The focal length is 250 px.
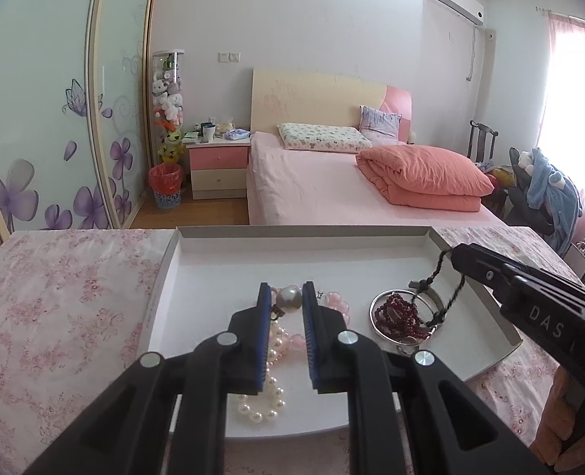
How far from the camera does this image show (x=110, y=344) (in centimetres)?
15.8

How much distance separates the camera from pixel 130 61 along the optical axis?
3.709ft

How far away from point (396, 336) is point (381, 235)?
0.138m

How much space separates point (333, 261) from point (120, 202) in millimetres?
1572

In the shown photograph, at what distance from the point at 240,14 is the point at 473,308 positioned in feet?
7.187

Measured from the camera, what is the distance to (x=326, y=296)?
229 millimetres

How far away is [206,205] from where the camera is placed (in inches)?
69.81

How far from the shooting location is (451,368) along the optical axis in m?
0.169

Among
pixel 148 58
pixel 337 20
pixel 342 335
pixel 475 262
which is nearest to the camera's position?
pixel 342 335

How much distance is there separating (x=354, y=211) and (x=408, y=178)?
295mm

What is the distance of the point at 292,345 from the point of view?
7.22 inches

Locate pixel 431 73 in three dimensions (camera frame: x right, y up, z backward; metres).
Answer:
(1.406, 1.625, -1.841)

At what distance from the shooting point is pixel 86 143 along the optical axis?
881 mm

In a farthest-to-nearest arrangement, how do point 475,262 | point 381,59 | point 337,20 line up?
point 381,59 → point 337,20 → point 475,262

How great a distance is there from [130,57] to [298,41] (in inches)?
50.33

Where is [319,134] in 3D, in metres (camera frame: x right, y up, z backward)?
(0.194, 0.712, -1.646)

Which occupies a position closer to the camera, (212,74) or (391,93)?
(212,74)

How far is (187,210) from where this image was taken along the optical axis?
1692 mm

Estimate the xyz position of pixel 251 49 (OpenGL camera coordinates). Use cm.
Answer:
(-31.1, 145.3, -153.6)

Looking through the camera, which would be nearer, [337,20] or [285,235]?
[285,235]

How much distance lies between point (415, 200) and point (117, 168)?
67.05 inches

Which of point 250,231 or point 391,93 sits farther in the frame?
point 391,93

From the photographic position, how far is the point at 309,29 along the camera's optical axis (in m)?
1.500
